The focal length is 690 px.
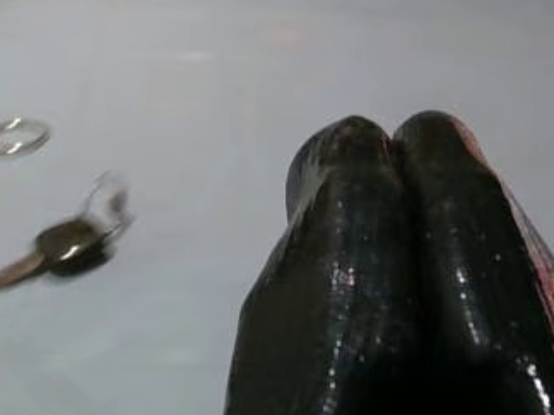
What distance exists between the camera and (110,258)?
14.35 inches

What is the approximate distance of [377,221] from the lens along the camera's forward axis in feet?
0.223

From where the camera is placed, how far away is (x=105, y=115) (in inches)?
19.57

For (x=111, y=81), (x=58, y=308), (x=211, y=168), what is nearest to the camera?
(x=58, y=308)

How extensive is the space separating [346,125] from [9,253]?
320 mm

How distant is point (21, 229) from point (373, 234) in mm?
353

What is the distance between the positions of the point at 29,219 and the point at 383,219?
0.358 meters

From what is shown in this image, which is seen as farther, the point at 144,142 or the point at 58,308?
the point at 144,142

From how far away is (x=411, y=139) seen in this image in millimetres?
87

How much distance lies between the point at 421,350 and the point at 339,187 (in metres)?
0.019

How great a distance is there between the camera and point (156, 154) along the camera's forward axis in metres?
0.449

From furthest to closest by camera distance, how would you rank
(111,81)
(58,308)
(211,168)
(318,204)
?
(111,81)
(211,168)
(58,308)
(318,204)

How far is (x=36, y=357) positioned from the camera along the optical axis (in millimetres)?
313

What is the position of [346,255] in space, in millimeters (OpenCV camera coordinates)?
(6, 4, 65)

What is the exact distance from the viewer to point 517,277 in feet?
0.209

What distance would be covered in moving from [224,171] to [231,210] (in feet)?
0.135

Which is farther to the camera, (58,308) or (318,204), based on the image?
(58,308)

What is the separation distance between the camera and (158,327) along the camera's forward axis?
0.324 metres

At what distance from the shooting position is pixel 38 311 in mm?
336

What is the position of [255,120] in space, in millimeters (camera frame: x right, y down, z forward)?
(-14, -61, 485)

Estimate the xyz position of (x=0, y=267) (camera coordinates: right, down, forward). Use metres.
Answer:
(-0.136, 0.028, 0.364)

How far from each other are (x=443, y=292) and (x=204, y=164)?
38.0 centimetres
